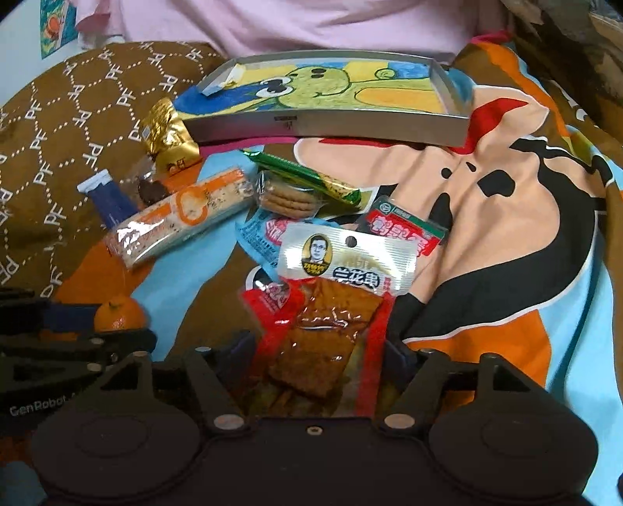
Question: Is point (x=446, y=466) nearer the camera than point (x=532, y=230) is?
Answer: Yes

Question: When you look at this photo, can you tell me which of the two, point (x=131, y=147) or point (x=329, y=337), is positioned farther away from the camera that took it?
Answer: Point (x=131, y=147)

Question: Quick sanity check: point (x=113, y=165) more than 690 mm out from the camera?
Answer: No

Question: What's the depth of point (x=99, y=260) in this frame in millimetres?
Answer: 199 mm

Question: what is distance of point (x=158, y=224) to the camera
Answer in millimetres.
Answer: 202 mm

